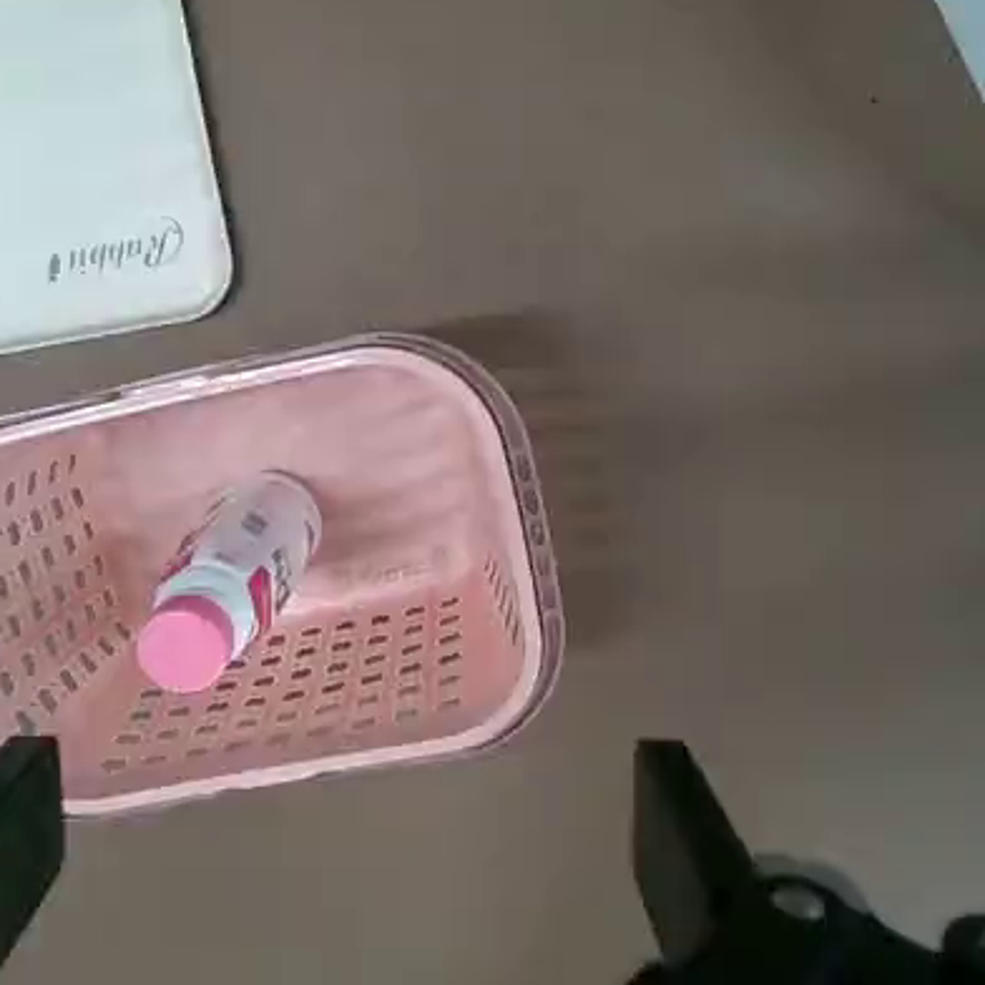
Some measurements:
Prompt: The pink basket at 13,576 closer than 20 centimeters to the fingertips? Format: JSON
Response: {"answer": false}

